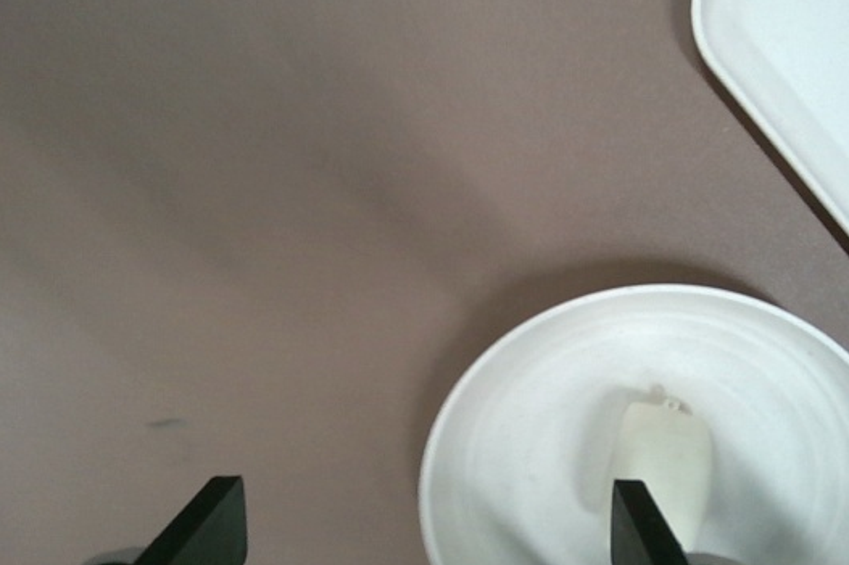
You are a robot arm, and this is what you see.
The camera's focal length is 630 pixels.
**Question:** How far am I from the plate near column 811, row 506, measured at the fingertips? A rough figure will do.
**Answer:** 7 inches

